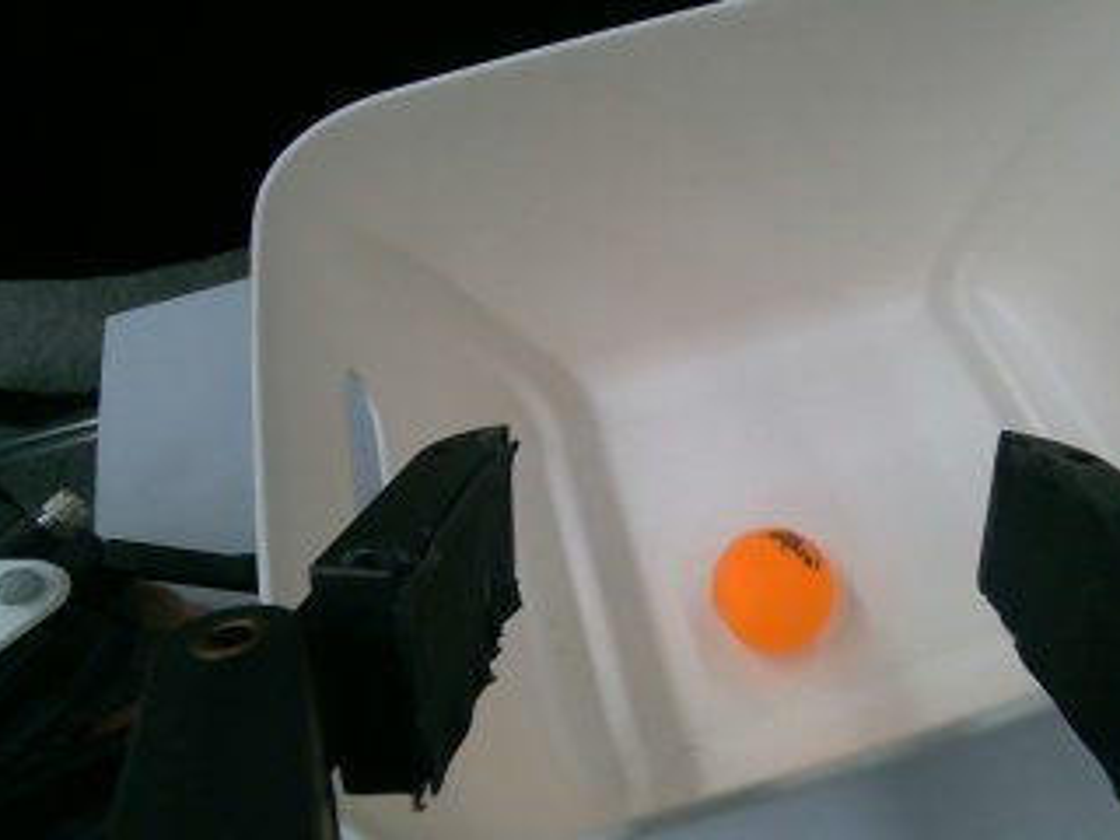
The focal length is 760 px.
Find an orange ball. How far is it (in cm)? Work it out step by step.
Position in the image: (771, 575)
Endpoints: (731, 546), (818, 632)
Apparent size = sqrt((818 - 731)^2 + (632 - 546)^2) = 122 px
True size: about 4.1 cm
Distance from the camera = focal length * true size / apparent size = 760 * 4.1 / 122 = 25.5 cm
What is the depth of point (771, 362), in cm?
31.2
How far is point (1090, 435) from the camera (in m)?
0.284
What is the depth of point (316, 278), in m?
0.191
